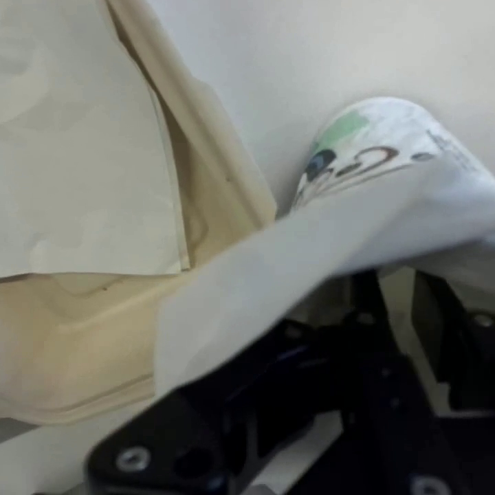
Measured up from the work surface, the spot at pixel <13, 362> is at 2.8cm.
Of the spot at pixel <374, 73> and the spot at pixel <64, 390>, the spot at pixel <64, 390> is higher.
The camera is 20.5cm above the work surface.
